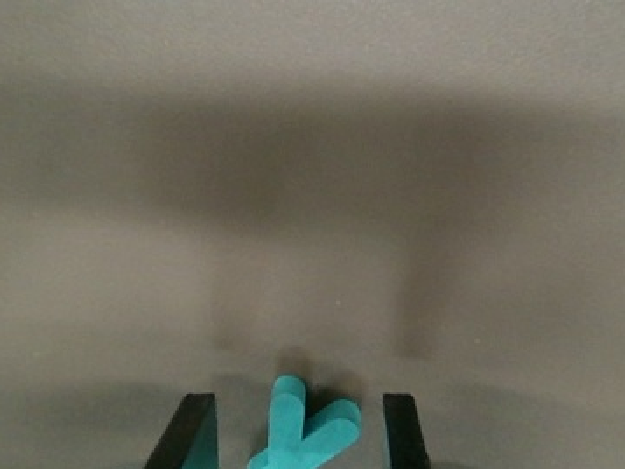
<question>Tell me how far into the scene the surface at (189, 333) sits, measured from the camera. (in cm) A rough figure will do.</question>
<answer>It's roughly 17 cm from the lens.</answer>
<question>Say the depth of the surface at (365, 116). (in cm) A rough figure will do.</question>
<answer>I'd say 15 cm.</answer>
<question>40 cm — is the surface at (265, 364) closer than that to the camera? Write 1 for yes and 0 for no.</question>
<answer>1</answer>
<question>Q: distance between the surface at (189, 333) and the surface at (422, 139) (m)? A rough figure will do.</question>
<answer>Estimated: 0.07 m.</answer>
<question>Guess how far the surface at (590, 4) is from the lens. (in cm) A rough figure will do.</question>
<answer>Estimated at 14 cm.</answer>
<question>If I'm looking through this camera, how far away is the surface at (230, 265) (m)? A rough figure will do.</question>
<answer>Roughly 0.16 m.</answer>
